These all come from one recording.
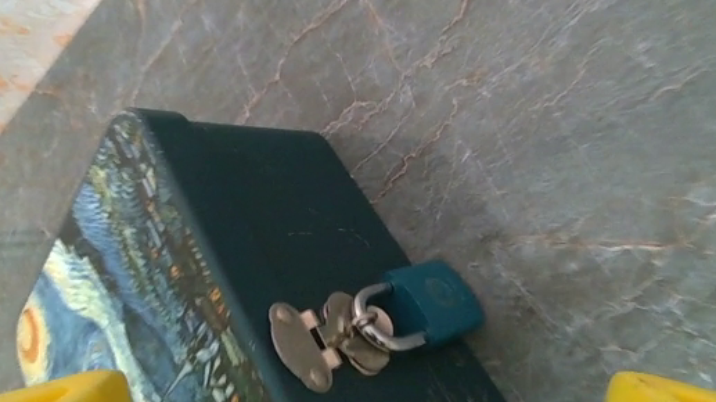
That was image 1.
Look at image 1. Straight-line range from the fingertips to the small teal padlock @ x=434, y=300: 6.4 cm.
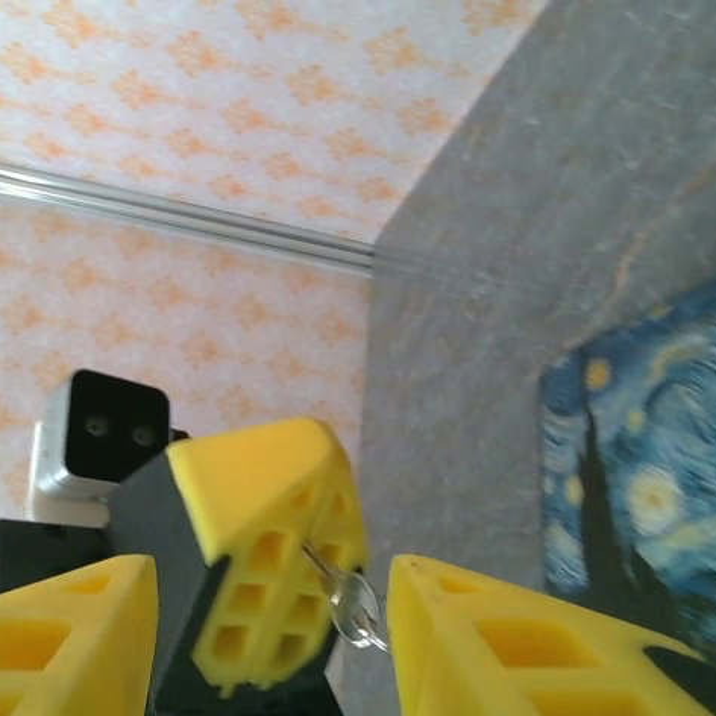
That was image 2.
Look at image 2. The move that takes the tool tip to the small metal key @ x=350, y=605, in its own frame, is 1.9 cm right, 4.6 cm down and 3.6 cm forward.
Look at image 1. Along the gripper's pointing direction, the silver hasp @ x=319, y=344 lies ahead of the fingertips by 3.3 cm.
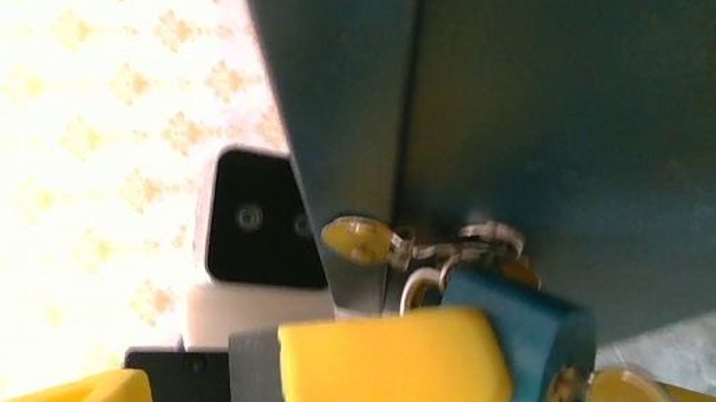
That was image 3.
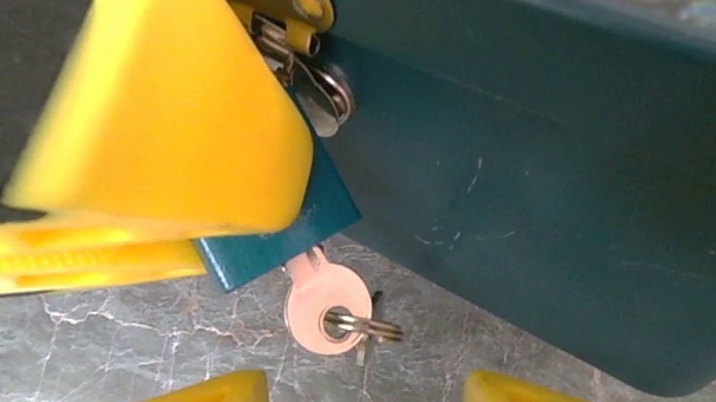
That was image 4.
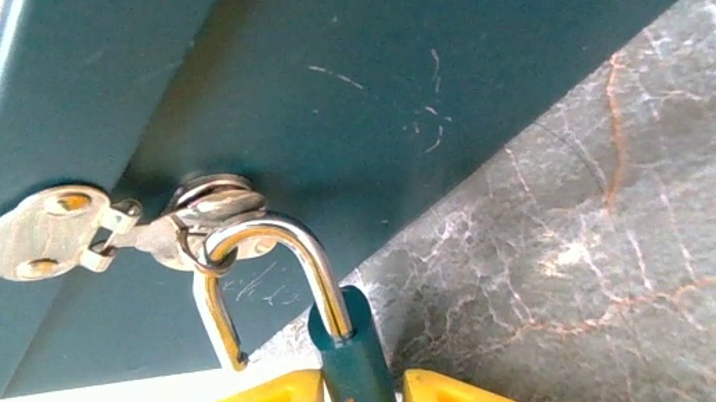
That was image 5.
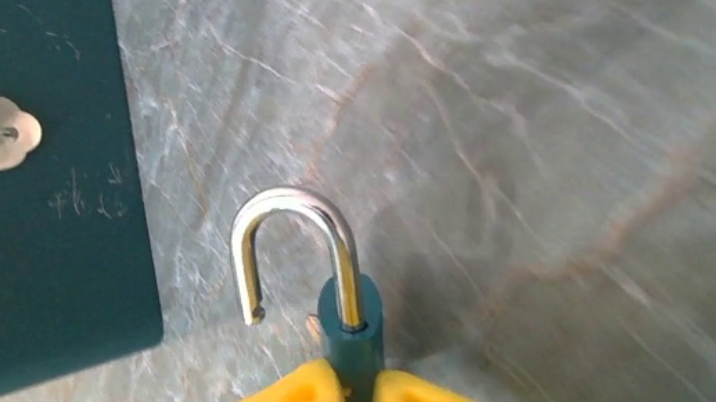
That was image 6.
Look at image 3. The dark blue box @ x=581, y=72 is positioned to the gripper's right.
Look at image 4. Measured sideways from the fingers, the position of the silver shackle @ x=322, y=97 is 0.8 cm left.
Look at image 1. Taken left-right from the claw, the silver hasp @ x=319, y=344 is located 1.2 cm left.
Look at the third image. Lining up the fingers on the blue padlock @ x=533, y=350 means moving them 2.3 cm right and 2.1 cm up.
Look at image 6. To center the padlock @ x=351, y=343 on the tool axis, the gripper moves 0.3 cm left and 1.0 cm up.
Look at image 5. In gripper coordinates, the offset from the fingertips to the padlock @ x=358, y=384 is 0.2 cm left, 0.6 cm up and 0.3 cm back.
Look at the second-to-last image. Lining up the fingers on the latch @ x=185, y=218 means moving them 2.5 cm left and 3.7 cm up.
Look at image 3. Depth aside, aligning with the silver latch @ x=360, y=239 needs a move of 0.1 cm left and 1.8 cm up.
